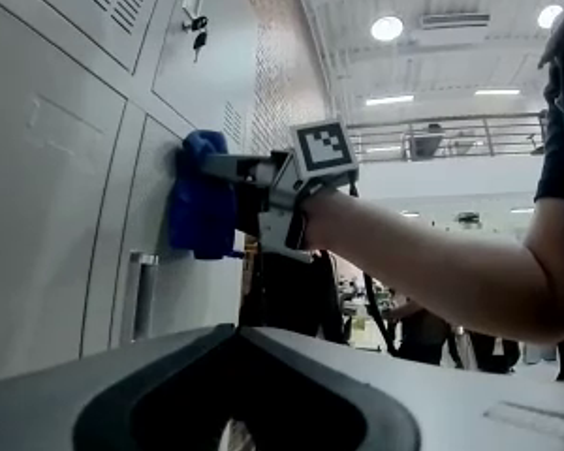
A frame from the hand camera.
Which is closer: the cloth at (196, 198), pixel (237, 303)?
the cloth at (196, 198)
What distance is there between pixel (4, 218) and the cloth at (196, 198)?
about 0.220 m
For this image, is pixel (367, 136) less than 3.4 m away from the camera? Answer yes or no.
no
Estimate the distance between the camera and pixel (198, 108).
about 0.357 m
Looking at this photo, what's the depth of pixel (0, 102)?
about 0.121 m
From the camera's point of view, which is nearer: pixel (454, 46) or pixel (4, 218)?
pixel (4, 218)
In this picture, how far from the camera is pixel (420, 31)?
about 4.147 m
